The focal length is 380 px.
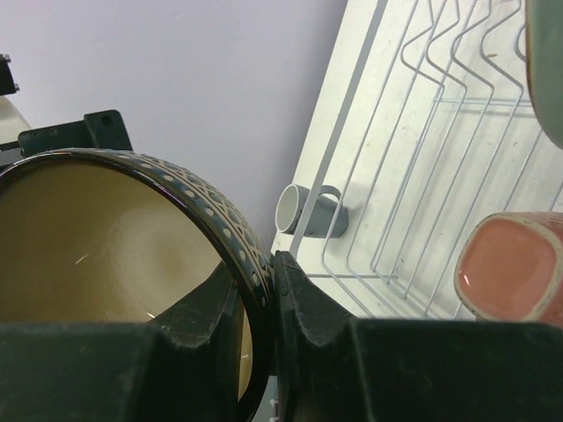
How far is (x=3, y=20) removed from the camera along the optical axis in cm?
60.3

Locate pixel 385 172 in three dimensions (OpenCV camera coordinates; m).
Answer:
(0.132, -0.049, 0.490)

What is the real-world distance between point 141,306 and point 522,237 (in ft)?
0.546

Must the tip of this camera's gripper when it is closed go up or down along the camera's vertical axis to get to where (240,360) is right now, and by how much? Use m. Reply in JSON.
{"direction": "down", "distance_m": 0.027}

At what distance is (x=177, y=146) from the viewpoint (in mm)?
730

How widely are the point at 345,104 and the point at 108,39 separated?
495 millimetres

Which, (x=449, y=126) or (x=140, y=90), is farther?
(x=140, y=90)

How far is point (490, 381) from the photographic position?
3.1 centimetres

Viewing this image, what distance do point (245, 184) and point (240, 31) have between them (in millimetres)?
294

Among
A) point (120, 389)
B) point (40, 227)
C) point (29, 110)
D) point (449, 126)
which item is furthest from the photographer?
point (29, 110)

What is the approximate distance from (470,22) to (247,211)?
1.695 feet

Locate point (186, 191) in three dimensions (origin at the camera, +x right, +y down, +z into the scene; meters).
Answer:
(-0.027, -0.006, 0.106)

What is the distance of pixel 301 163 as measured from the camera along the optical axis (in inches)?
29.50

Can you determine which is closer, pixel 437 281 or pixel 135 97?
pixel 437 281

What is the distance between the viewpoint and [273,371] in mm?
113

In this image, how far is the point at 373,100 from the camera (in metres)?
0.557

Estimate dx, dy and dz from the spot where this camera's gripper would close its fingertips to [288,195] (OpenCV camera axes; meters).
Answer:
(0.017, -0.040, 0.399)

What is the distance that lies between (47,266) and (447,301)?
0.330 m

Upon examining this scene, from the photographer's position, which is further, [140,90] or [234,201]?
[234,201]

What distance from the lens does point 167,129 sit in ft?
2.355

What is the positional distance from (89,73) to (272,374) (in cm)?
70.2

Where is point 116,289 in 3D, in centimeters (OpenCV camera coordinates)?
(-7.0, 3.3, 15.8)

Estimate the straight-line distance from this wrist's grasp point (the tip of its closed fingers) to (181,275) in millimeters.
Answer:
37

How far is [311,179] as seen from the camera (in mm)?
692

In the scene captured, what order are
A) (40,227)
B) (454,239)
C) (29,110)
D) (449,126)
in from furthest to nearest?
(29,110), (449,126), (454,239), (40,227)

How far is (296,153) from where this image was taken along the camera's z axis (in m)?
0.805

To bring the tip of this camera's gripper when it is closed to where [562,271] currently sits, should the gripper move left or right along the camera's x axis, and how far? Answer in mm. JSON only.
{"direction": "right", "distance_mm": 116}
